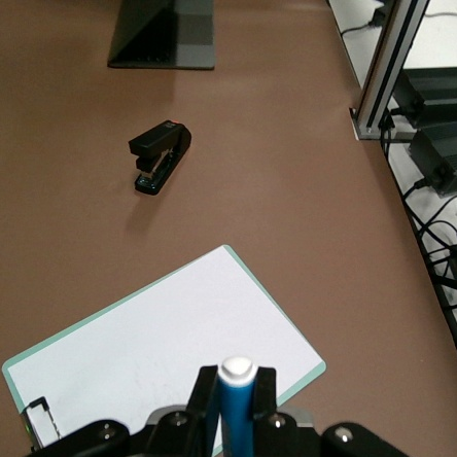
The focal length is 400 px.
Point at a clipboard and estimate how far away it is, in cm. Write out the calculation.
Position in the image: (127, 362)
Endpoints: (33, 441), (281, 308)
Size in the image = √((281 - 33)² + (441 - 308)²) = 281 px
Actual size ≈ 30.8 cm
Distance from the camera = focal length · actual size / size in the image = 400 · 30.8 / 281 = 43.8 cm
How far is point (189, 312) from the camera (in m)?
0.505
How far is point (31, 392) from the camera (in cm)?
43.2
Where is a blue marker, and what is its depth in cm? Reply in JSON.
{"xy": [237, 373], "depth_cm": 14.7}
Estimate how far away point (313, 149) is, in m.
0.707
